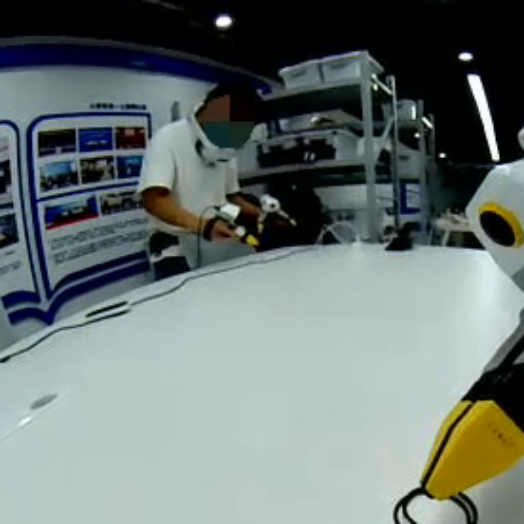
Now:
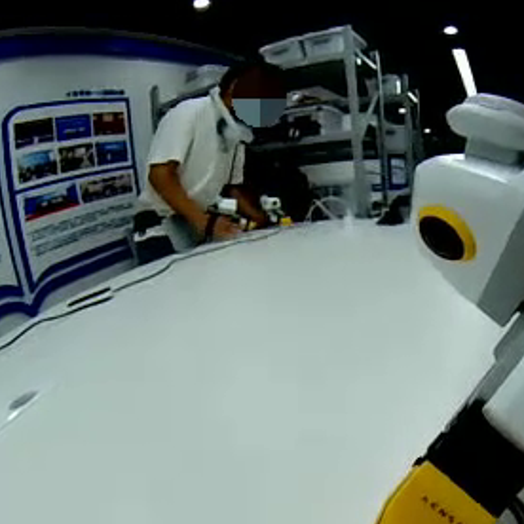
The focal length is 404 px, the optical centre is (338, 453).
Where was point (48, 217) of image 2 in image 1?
[67, 227]
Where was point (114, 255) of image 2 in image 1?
[130, 268]
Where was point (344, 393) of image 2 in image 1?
[332, 406]
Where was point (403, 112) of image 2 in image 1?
[417, 137]
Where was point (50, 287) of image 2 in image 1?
[67, 295]
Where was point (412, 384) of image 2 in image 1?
[394, 400]
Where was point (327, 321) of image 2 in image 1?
[325, 342]
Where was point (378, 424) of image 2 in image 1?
[358, 433]
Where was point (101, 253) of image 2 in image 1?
[117, 265]
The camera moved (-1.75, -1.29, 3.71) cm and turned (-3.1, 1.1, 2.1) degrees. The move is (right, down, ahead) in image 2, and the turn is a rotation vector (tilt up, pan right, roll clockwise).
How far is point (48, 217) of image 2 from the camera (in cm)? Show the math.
Match in image 1: (67, 227)
Lens distortion: too large to triangulate
Estimated depth ≈ 151.6 cm
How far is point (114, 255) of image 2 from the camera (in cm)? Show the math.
Match in image 1: (130, 268)
Lens distortion: too large to triangulate
Estimated depth ≈ 208.6 cm
